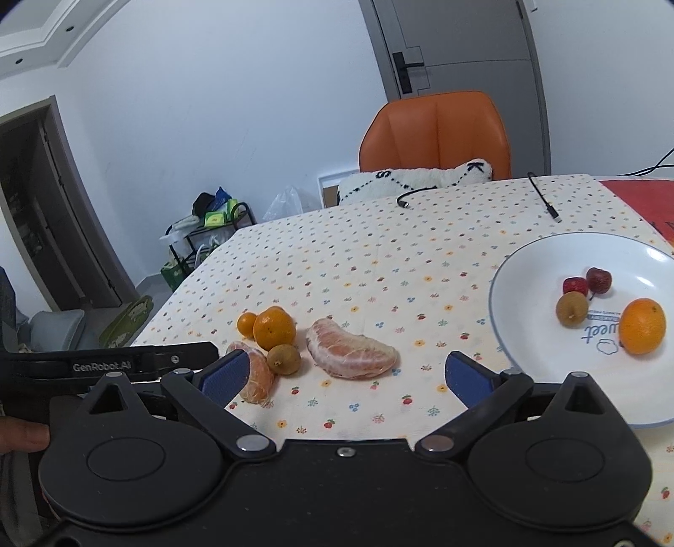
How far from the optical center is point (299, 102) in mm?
1569

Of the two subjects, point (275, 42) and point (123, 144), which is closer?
point (275, 42)

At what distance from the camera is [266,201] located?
194.2 centimetres

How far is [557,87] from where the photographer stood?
42.60 inches

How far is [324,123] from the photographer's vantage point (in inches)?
63.84

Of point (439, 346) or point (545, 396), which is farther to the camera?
point (439, 346)

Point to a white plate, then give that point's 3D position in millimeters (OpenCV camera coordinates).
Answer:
[526,269], at (155, -7, 240)

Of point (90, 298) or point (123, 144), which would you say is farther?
point (90, 298)

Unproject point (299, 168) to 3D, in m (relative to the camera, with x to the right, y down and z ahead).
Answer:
(-0.278, -0.653, 1.792)

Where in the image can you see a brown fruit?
[571, 307]

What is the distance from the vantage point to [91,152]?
1.847 meters

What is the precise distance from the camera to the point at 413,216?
1.507 feet

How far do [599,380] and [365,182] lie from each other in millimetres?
849

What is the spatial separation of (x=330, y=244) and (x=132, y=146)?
7.467 feet

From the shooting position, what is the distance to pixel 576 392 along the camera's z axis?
0.226 feet

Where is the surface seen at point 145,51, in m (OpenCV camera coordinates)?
(-1.374, -1.549, 1.383)

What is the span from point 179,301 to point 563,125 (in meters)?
1.740

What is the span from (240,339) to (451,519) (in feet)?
1.015

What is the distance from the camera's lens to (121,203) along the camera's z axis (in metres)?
2.099
